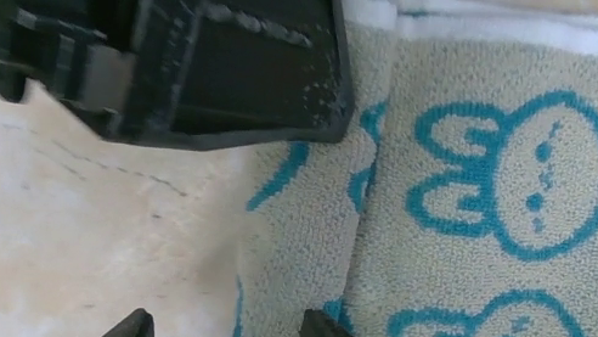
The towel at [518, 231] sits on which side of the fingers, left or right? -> right
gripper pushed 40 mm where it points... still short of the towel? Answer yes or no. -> No.
